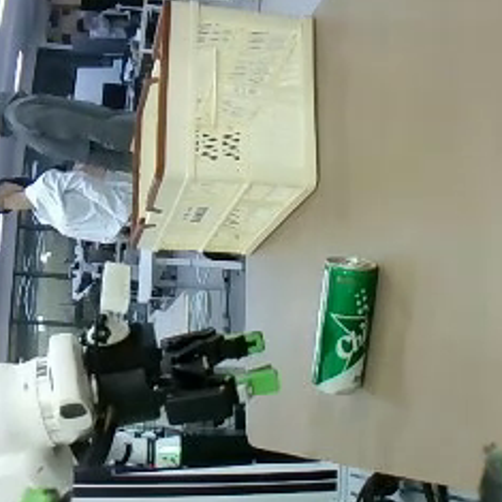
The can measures 2.1 inches across.
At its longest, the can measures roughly 5.7 inches.
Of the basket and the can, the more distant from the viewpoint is the basket.
